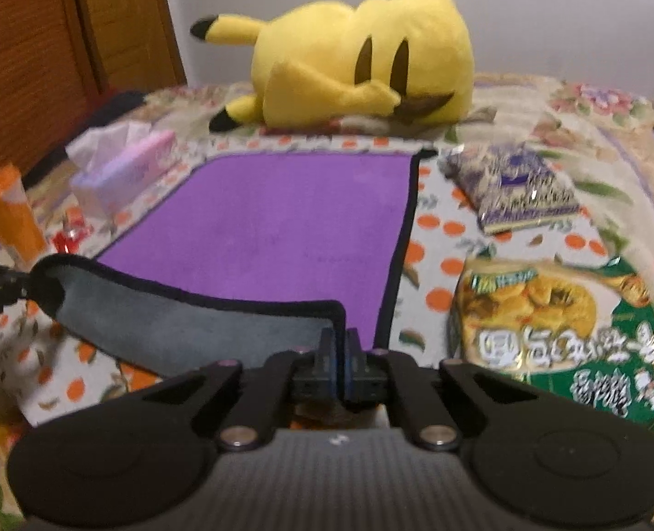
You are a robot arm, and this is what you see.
distance the point at x=98, y=235 and the point at x=212, y=212
Answer in inches.
approx. 6.5 inches
distance the point at x=505, y=131 and the point at x=562, y=57
Answer in inches.
approx. 45.2 inches
distance the point at x=261, y=229 and the point at x=190, y=344
Answer in inches.
approx. 5.9 inches
In this image, is the point at x=190, y=344 over 4 inches away from the camera? (yes/no)
yes
What's the distance to the point at x=505, y=131 from the camera position (inches)?
approx. 18.0 inches
Find the depth of the point at x=529, y=203. Answer in inches.
approx. 10.4 inches
